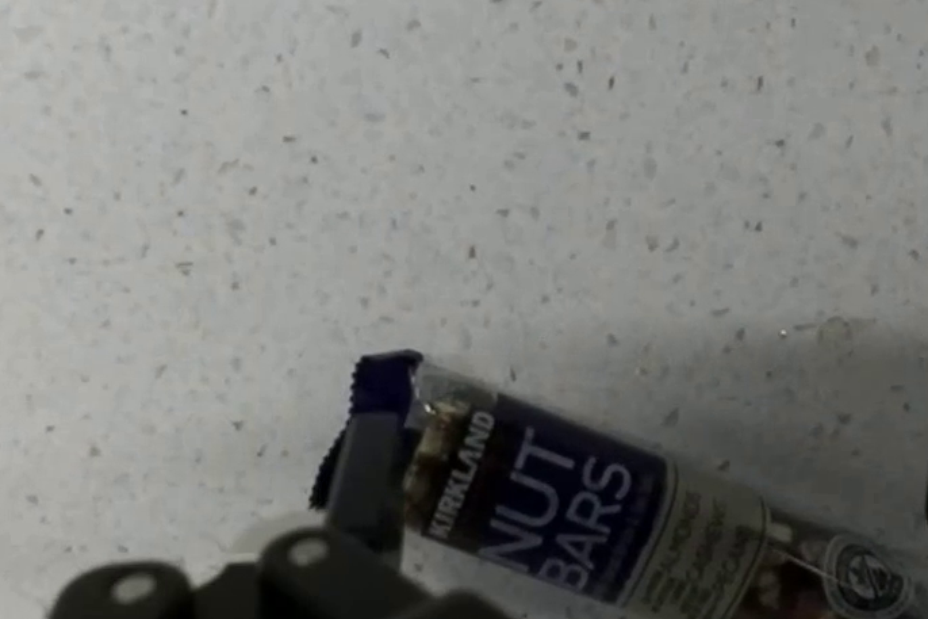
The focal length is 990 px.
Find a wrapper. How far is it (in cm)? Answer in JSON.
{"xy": [540, 493], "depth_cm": 20.6}
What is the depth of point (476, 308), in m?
0.22
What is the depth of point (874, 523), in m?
0.22
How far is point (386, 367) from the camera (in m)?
0.20
